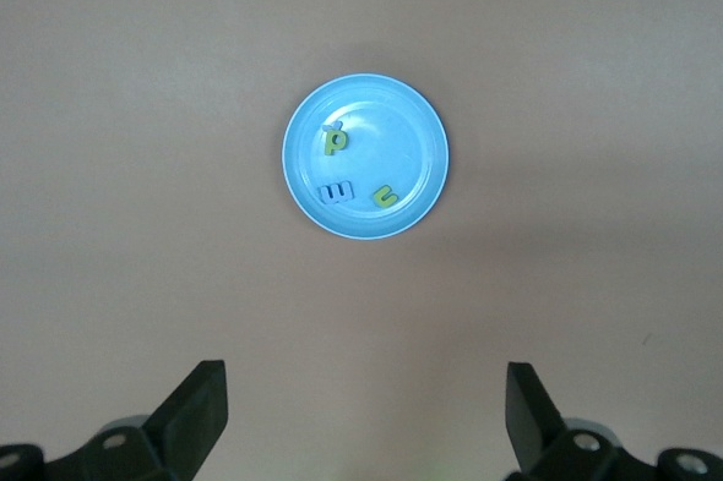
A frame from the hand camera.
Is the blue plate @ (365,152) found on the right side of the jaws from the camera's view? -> Nope
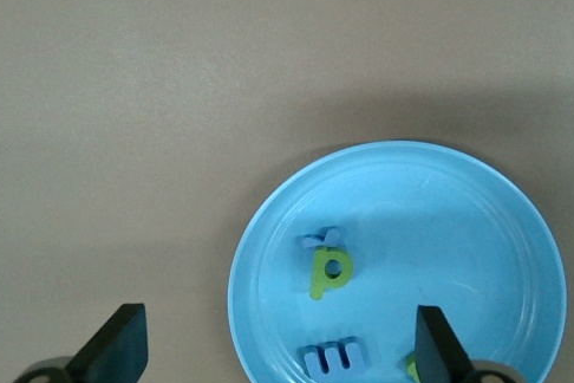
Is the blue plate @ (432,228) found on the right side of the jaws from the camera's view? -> Yep
